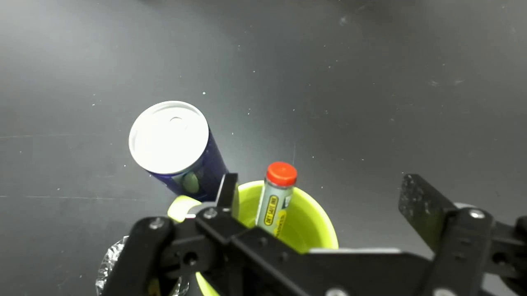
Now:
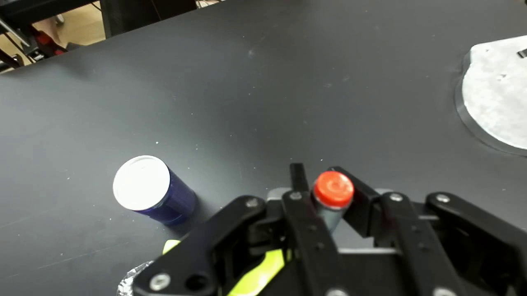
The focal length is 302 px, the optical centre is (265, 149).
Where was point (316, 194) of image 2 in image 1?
on the gripper
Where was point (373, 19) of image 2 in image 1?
[510, 19]
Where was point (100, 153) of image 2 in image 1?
[136, 87]
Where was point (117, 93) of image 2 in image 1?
[176, 26]
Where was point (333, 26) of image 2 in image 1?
[456, 14]
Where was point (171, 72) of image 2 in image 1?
[243, 19]
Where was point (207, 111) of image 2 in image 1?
[272, 74]
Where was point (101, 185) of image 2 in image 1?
[127, 124]
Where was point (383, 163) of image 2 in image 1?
[484, 202]
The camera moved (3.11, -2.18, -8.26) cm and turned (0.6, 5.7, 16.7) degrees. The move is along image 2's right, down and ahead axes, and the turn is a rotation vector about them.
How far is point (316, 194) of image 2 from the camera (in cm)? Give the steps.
In image 1: it moves with the camera, so can't triangulate
Depth ≈ 13.2 cm
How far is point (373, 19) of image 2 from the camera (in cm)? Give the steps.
In image 1: (510, 19)
Lens distortion: small
Corrected for the turn = (510, 19) rotated by (-0.6, -5.7, -16.7) degrees = (420, -25)
Disparity in x = 420 − 373 = 47 px
Pixels from centre = 420 − 265 = 155 px
Depth = (focal length × move right − pixels from centre × move ahead) / disparity = (302 × 3.11 − 155 × (-8.26)) / 47 = (939.22 − (-1280.3)) / 47 = 2219.52 / 47 = 47.2 cm
